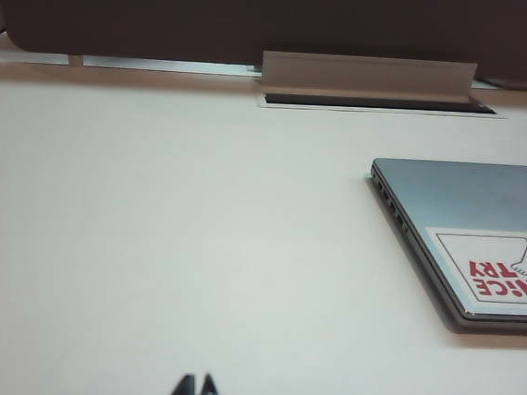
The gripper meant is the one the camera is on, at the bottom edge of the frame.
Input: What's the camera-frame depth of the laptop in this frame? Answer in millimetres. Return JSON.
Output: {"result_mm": 380}
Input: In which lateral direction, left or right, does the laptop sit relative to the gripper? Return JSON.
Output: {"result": "right"}
